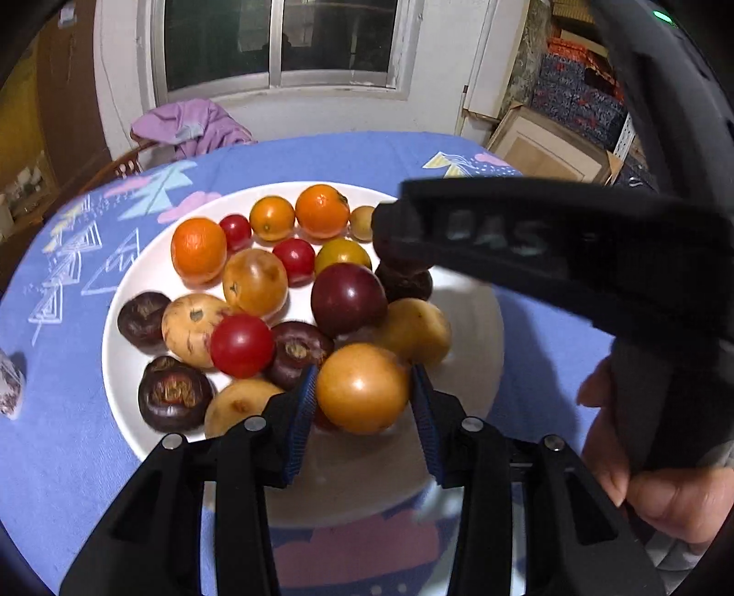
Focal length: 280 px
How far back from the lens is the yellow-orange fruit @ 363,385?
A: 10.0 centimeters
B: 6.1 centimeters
A: 10.0 centimeters
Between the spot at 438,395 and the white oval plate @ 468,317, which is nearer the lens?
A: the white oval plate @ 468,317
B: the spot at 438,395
B: the spot at 438,395
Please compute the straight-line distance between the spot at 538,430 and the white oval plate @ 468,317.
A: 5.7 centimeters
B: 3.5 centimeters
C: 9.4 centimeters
C: 9.4 centimeters
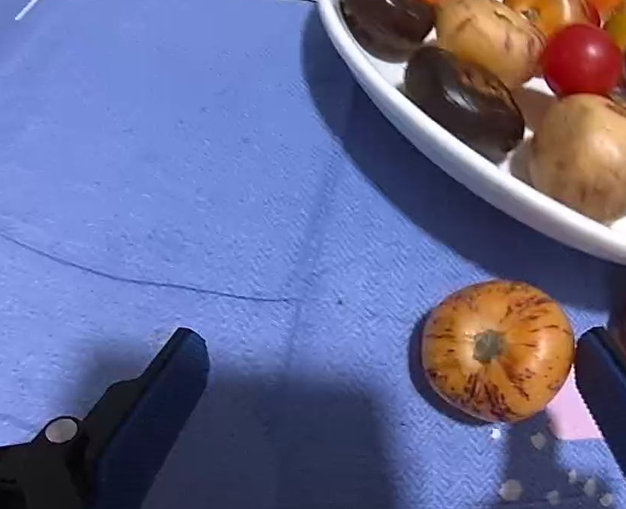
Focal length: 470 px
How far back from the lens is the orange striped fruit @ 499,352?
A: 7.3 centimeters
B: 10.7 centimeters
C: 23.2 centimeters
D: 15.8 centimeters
B: 10.7 centimeters
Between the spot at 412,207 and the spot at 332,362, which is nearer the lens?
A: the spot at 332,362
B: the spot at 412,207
A: the spot at 332,362
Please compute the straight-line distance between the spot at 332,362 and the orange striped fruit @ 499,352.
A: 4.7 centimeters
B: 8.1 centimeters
A: 4.7 centimeters
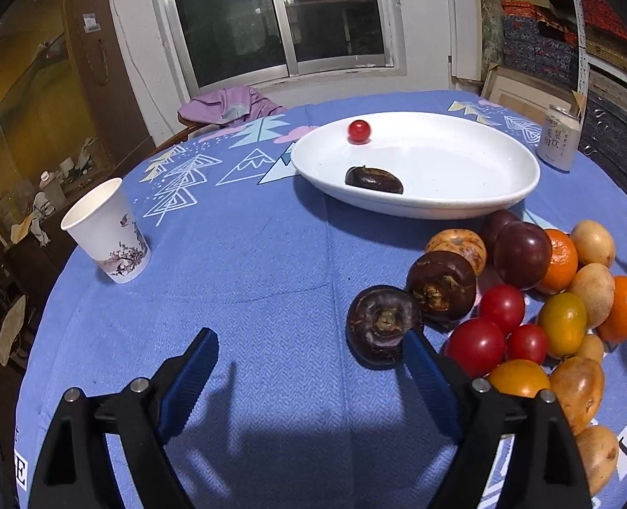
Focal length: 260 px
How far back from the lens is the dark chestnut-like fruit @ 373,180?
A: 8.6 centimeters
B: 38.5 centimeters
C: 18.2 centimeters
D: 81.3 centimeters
C: 18.2 centimeters
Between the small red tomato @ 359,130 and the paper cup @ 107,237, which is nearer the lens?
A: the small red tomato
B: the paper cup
B: the paper cup
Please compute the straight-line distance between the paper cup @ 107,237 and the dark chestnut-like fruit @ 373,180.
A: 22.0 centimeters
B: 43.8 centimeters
A: 22.0 centimeters
